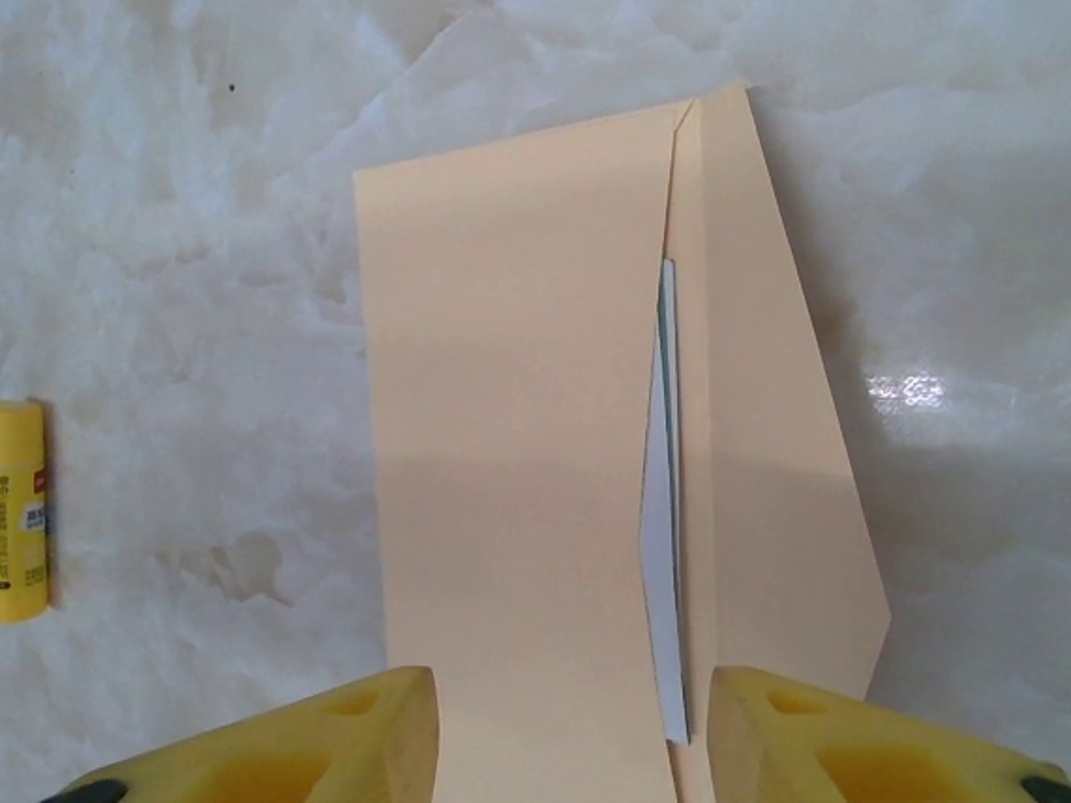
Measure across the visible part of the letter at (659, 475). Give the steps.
Physical span ≈ 10.7 cm
Endpoints: (655, 331), (667, 740)
Span in pixels = √((667 − 655)² + (740 − 331)²) = 409 px
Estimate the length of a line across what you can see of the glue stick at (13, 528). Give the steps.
Physical span ≈ 9.8 cm
Endpoints: (8, 403), (17, 622)
Span in pixels = √((17 − 8)² + (622 − 403)²) = 219 px
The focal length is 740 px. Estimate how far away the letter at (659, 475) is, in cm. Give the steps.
Depth = focal length × physical span / span in pixels = 740 × 10.7 / 409 = 19.4 cm
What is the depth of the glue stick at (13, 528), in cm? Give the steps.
Depth = focal length × physical span / span in pixels = 740 × 9.8 / 219 = 33.1 cm
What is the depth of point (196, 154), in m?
0.263
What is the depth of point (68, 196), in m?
0.303
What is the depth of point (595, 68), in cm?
18.7
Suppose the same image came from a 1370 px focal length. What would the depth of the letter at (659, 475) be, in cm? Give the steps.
Depth = focal length × physical span / span in pixels = 1370 × 10.7 / 409 = 35.8 cm
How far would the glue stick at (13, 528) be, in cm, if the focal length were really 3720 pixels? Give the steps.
Depth = focal length × physical span / span in pixels = 3720 × 9.8 / 219 = 166.5 cm
